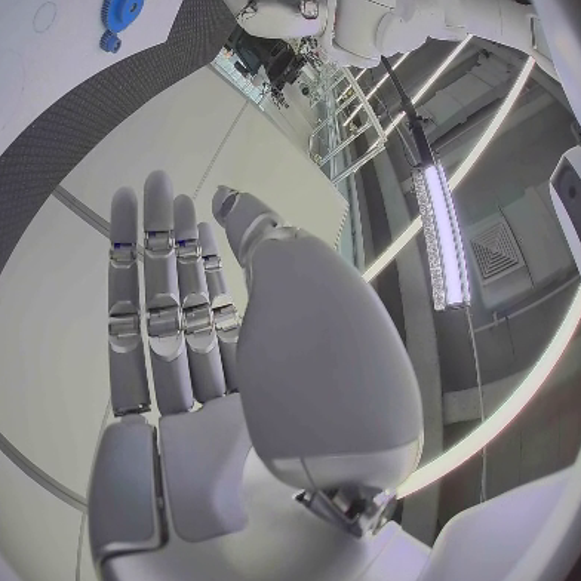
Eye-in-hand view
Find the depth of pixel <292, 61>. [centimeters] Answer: Pixel <292, 61> sits about 142.2 cm away.
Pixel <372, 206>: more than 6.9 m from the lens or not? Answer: no
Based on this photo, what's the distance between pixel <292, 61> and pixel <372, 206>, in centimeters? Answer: Looks like 193.0 cm.
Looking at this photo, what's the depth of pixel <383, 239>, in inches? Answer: I'd say 98.0 in.
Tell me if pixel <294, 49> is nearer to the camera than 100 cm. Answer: no
